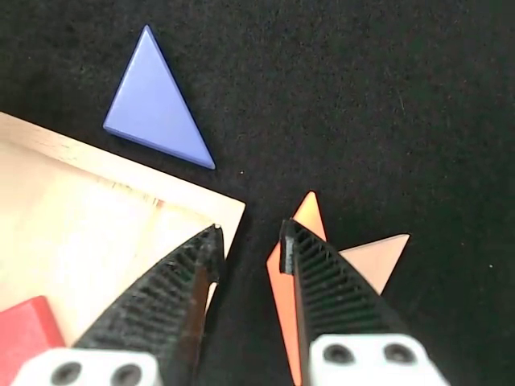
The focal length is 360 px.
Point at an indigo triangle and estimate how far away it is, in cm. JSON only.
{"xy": [149, 114], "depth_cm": 14.9}
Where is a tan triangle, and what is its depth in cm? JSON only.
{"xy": [374, 259], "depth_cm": 14.6}
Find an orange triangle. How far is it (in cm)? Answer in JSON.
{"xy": [308, 216], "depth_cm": 14.6}
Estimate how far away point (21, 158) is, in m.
0.149
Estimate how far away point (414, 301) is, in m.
0.152
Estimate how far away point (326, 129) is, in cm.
16.0
